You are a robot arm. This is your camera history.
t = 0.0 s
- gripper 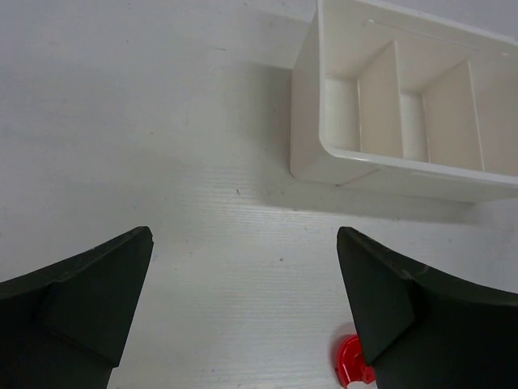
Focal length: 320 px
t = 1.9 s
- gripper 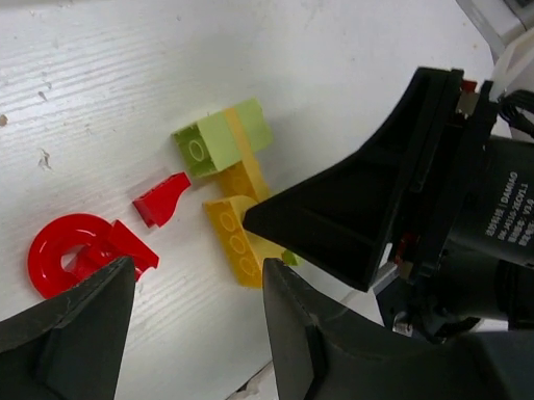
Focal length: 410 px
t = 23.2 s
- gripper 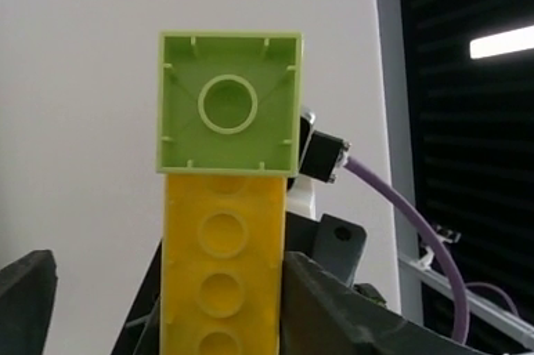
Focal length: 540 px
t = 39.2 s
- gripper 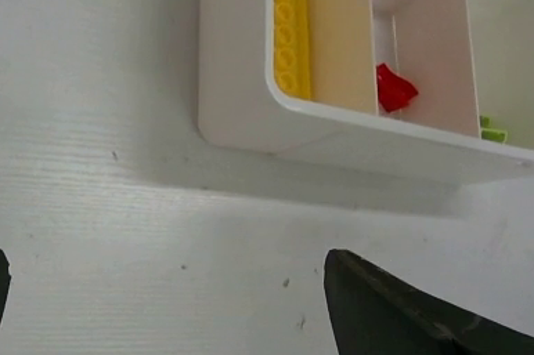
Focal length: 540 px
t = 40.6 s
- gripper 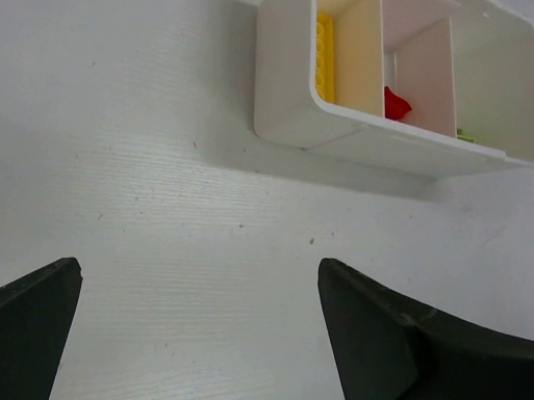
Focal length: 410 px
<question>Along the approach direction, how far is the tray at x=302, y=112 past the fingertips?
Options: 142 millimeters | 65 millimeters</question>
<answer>142 millimeters</answer>
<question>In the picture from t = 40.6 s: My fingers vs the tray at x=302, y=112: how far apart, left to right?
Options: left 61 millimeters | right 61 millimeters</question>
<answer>right 61 millimeters</answer>
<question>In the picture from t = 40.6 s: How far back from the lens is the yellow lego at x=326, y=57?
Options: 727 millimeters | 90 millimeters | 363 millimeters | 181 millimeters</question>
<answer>363 millimeters</answer>
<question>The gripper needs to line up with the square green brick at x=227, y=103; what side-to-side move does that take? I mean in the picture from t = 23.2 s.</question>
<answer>right 14 millimeters</answer>
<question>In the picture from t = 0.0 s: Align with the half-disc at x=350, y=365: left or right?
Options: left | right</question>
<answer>right</answer>
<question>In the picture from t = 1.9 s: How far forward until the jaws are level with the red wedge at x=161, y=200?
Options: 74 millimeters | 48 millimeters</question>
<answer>74 millimeters</answer>
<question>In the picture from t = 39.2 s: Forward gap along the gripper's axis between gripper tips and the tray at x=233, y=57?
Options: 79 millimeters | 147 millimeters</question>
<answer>147 millimeters</answer>
